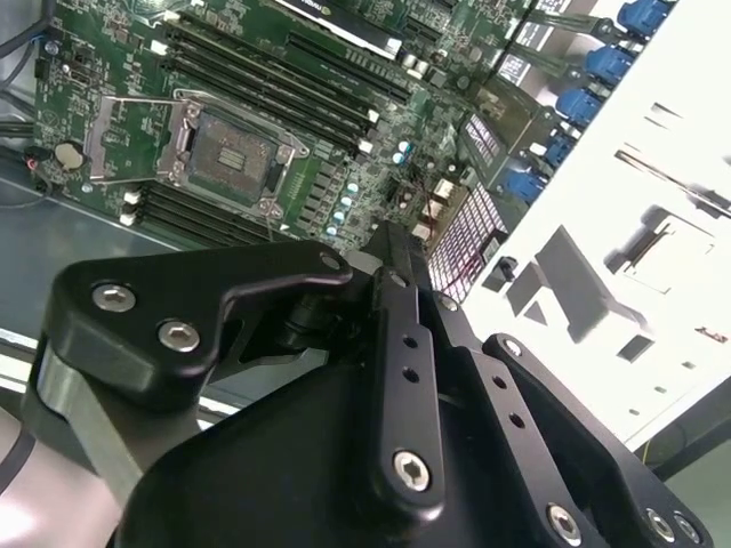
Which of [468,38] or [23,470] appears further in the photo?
[23,470]

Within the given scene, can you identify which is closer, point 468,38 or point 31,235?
point 468,38

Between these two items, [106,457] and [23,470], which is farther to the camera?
[23,470]

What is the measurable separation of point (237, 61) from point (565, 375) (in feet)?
1.40

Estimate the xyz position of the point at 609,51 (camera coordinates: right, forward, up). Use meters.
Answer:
(0.104, 0.190, 0.093)

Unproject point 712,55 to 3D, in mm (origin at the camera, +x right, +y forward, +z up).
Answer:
(238, 306, 148)

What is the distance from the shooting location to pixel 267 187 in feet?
1.16

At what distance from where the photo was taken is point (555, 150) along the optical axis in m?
0.21

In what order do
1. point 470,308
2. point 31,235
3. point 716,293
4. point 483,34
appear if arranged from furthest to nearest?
point 716,293 > point 31,235 > point 483,34 > point 470,308

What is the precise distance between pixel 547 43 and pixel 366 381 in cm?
29.8

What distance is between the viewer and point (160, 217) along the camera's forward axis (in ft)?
1.21

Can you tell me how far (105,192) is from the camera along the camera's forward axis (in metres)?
0.36

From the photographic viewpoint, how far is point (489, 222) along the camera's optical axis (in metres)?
0.27

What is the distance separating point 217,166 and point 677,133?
13.60 inches

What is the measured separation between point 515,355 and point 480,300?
112 millimetres

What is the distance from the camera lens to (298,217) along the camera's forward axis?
1.203 ft

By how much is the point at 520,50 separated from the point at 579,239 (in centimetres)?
17.4

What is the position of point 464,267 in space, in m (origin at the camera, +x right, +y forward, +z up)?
(0.057, 0.258, 0.002)

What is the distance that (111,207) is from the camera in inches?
14.47

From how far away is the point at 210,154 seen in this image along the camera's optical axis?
0.34 m

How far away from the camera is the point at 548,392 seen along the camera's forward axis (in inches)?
4.01

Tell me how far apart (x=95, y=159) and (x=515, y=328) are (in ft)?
1.24

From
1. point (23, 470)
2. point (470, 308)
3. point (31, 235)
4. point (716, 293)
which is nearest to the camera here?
point (470, 308)
